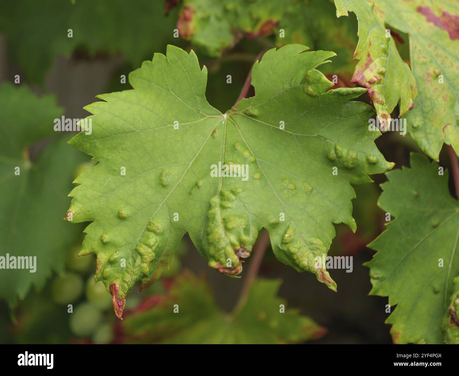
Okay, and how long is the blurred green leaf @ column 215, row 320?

I'd put the blurred green leaf @ column 215, row 320 at 10.6 cm.

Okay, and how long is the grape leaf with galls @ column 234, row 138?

I'd put the grape leaf with galls @ column 234, row 138 at 12.0 cm.

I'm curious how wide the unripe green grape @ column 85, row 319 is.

Approximately 1.5 cm.

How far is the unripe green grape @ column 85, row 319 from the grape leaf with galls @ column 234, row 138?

Around 14.8 cm, point to point.

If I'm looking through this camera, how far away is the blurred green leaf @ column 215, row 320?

It's 35.7 cm away.

